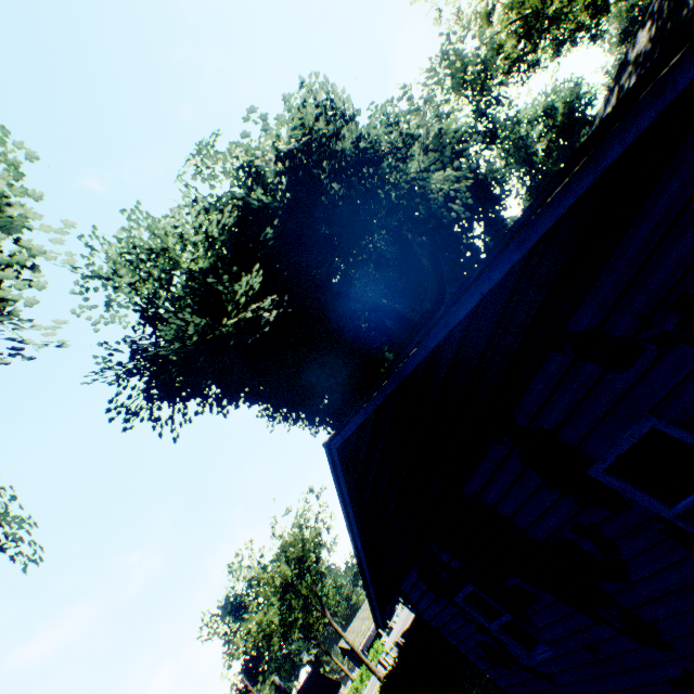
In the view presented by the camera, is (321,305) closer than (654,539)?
No

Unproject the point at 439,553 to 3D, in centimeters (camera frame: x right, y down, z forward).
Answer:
(176, 393, 660)

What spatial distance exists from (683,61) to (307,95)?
26139mm

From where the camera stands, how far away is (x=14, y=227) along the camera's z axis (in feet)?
19.7

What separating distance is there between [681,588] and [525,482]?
178cm

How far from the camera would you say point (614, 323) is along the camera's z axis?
2992mm

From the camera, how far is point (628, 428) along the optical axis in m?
3.34

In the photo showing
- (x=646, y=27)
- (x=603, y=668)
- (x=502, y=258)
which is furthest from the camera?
(x=646, y=27)

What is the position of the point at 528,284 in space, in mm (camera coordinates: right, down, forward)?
(1712, -588, 3271)

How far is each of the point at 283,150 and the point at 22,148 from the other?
10073 millimetres

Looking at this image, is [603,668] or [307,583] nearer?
[603,668]

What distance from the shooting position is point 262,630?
5356 cm

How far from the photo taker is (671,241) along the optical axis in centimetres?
252

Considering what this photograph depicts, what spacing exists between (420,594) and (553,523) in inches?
197

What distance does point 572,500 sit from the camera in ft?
13.6

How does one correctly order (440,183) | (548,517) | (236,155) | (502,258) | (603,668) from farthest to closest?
1. (236,155)
2. (440,183)
3. (603,668)
4. (548,517)
5. (502,258)

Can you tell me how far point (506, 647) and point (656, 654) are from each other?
121 inches

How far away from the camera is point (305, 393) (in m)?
23.6

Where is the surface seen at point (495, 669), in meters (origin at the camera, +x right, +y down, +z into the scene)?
(3.20, 6.97, 7.49)

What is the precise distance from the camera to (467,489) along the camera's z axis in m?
5.21

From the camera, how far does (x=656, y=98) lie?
1.89 metres

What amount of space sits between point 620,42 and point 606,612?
372 feet

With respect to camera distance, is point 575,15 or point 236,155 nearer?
point 236,155
